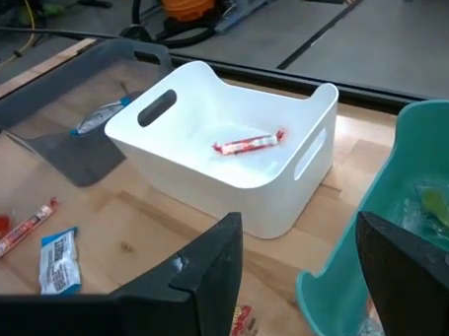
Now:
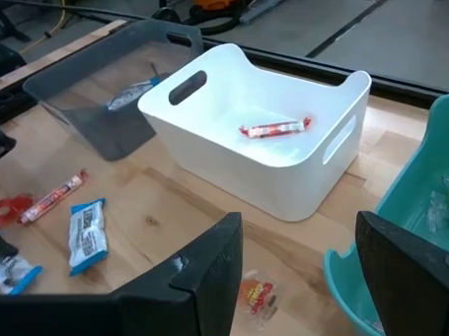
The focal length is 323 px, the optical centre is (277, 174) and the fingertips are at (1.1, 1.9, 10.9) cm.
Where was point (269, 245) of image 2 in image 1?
[248, 265]
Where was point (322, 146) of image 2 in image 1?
[292, 162]
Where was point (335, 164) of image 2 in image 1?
[308, 177]
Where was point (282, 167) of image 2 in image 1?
[253, 187]
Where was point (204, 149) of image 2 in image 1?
[176, 171]
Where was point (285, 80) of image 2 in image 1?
[255, 94]
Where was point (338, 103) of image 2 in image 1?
[308, 116]
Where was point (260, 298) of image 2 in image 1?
[239, 322]
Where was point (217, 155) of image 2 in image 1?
[189, 177]
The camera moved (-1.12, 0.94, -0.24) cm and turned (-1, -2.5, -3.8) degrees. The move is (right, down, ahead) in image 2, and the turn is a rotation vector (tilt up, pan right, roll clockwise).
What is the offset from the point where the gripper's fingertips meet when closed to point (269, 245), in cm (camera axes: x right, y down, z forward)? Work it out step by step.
Match in image 1: (248, 265)
Lens distortion: small, but the parallax is too slight for a reliable depth
Estimated depth ≈ 27.4 cm
Right of the camera = (x - centre x) × depth / focal length = (269 - 277) × 27.4 / 323 = -0.7 cm
Down from the camera = (y - centre y) × depth / focal length = (245 - 174) × 27.4 / 323 = 6.0 cm
Offset = (right, down, depth) - fingertips = (-0.7, 6.0, 27.4) - (1.1, 1.9, 10.9) = (-1.8, 4.1, 16.5) cm
Would closing now pinch that exact spot? no
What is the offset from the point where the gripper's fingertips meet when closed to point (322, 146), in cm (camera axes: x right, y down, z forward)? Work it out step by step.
Match in image 1: (292, 162)
Lens distortion: small
Corrected for the turn = (292, 162) rotated by (1, 2.5, 3.8) degrees = (307, 158)
Disparity in x = 307 - 322 = -15 px
Pixels from centre = 307 - 277 = 30 px
Depth = (focal length × move right - pixels from centre × move ahead) / disparity = (323 × (-1.12) - 30 × (-0.24)) / (-15) = (-361.76 - (-7.2)) / (-15) = -354.56 / (-15) = 23.6 cm
Right of the camera = (x - centre x) × depth / focal length = (322 - 277) × 23.6 / 323 = 3.3 cm
Down from the camera = (y - centre y) × depth / focal length = (146 - 174) × 23.6 / 323 = -2.0 cm
Offset = (right, down, depth) - fingertips = (3.3, -2.0, 23.6) - (1.1, 1.9, 10.9) = (2.2, -3.9, 12.7) cm
Would closing now pinch that exact spot? no
